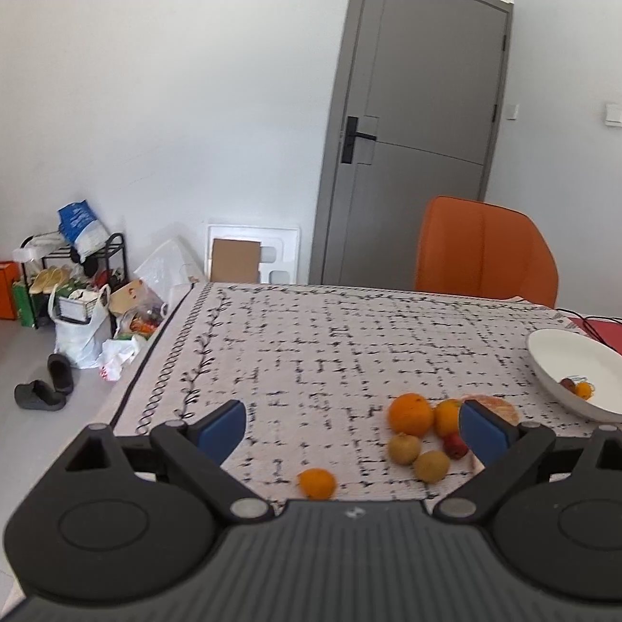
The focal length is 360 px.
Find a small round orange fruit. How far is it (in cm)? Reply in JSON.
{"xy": [409, 413], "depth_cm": 30.0}
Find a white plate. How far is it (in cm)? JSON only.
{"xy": [558, 355], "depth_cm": 46.4}
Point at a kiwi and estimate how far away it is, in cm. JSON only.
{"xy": [430, 467], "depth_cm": 25.8}
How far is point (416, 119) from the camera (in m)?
1.562
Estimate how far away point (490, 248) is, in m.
0.935
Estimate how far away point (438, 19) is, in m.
1.304
